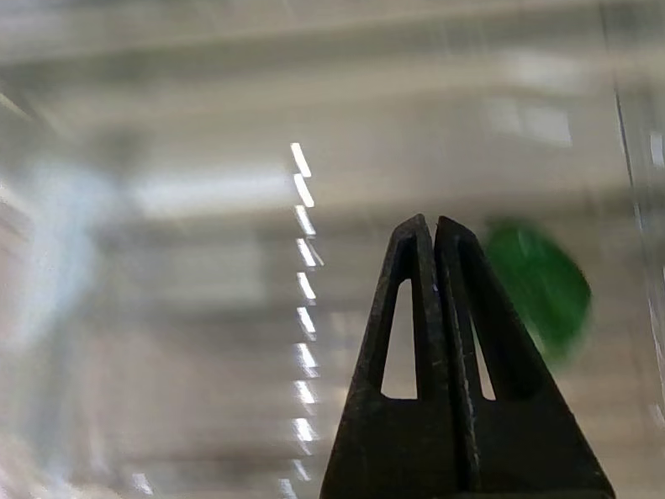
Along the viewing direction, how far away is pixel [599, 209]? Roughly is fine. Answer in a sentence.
It's about 31 cm away.
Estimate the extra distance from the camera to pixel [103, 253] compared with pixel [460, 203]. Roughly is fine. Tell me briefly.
Looks like 6 cm.
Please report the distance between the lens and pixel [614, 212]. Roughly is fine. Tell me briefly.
Looks like 31 cm.
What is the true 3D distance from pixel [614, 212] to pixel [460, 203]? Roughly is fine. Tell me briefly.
Looks like 9 cm.
